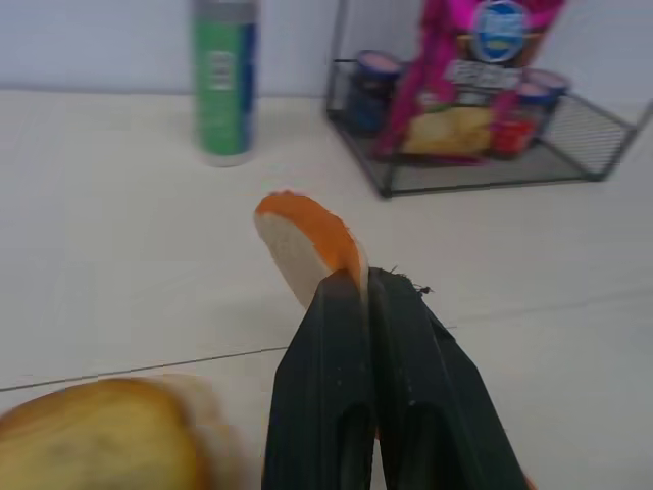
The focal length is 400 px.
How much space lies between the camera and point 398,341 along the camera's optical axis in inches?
2.67

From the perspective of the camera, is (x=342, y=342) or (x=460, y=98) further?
(x=460, y=98)

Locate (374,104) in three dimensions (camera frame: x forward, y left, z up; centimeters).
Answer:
(43.9, -5.4, 15.7)

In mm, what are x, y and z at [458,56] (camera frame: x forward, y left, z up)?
(353, -117, 169)

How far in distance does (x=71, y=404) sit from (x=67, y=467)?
2.8 cm

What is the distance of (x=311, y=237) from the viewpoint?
108 millimetres

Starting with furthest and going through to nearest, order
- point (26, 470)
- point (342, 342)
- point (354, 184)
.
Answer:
point (354, 184) → point (26, 470) → point (342, 342)

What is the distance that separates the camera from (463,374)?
6.7 cm

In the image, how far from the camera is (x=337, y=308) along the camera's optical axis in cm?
7.6

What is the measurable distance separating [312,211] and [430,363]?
0.062 metres

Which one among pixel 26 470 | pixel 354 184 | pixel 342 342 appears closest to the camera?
pixel 342 342

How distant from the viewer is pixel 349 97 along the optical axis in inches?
17.92

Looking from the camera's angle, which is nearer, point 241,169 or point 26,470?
point 26,470

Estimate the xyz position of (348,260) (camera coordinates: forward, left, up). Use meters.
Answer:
(0.093, -0.005, -0.003)

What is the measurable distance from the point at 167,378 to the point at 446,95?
1.091ft

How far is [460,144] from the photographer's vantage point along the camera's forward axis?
42.1cm

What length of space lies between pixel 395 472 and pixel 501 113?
41.6cm

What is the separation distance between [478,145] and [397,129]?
0.094 meters

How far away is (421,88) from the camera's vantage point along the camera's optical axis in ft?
1.232

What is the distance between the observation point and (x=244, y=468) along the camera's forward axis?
209mm

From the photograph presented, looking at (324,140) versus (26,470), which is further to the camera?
(324,140)

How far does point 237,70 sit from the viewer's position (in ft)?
1.157

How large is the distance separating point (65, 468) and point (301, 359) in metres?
0.167
